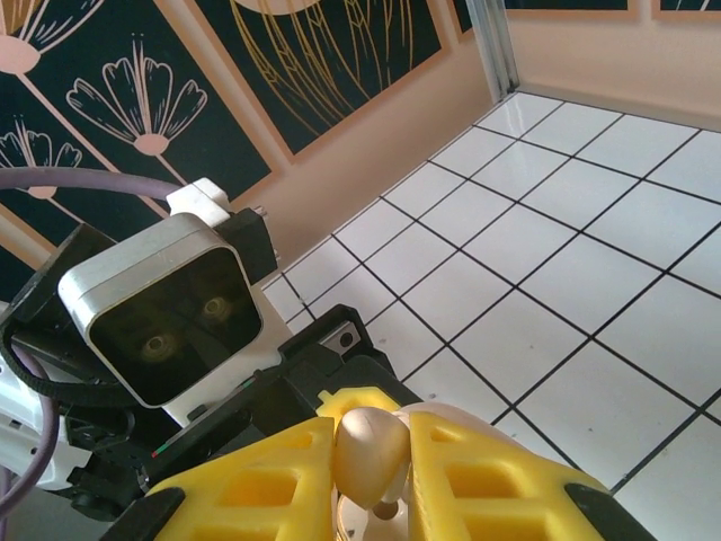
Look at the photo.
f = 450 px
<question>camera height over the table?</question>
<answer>0.397 m.</answer>
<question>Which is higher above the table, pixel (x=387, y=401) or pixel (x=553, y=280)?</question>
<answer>Pixel (x=387, y=401).</answer>
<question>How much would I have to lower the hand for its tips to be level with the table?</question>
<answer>0.315 m.</answer>
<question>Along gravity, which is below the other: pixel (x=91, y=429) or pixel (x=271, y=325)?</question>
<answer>Pixel (x=91, y=429).</answer>
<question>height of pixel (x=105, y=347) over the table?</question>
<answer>0.344 m.</answer>
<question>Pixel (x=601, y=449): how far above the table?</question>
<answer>0.000 m.</answer>
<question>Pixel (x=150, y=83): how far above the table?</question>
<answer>0.305 m.</answer>
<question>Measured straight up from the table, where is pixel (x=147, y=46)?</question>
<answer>0.340 m.</answer>
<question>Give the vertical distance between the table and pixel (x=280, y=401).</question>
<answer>0.282 m.</answer>
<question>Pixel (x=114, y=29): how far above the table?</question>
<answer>0.373 m.</answer>
